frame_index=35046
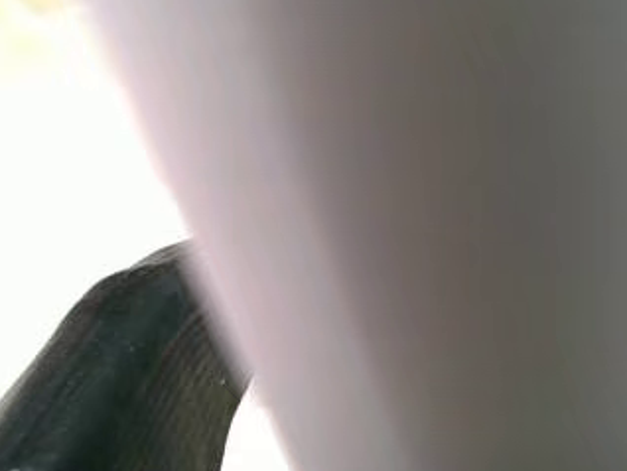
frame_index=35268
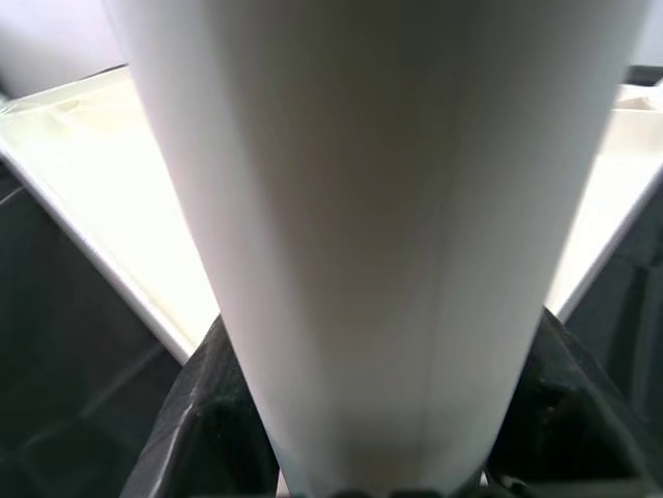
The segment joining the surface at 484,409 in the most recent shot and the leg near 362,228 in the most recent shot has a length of 3.3 cm.
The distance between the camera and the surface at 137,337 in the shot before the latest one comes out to 7.0 cm.
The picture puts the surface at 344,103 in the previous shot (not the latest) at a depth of 4.8 cm.
